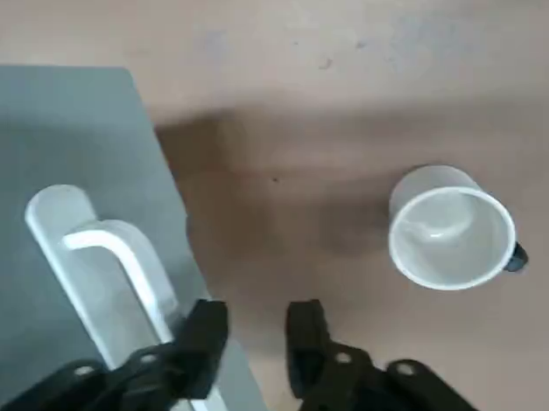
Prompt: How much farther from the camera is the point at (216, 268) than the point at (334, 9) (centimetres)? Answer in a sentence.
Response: Depth difference is 14.7 centimetres.

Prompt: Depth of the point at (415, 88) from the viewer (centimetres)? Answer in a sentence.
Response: I'd say 31.6 centimetres.

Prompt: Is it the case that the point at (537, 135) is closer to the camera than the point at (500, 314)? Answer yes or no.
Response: Yes

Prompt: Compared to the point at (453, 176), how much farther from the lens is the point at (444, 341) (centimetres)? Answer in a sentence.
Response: It's 11.5 centimetres farther away.

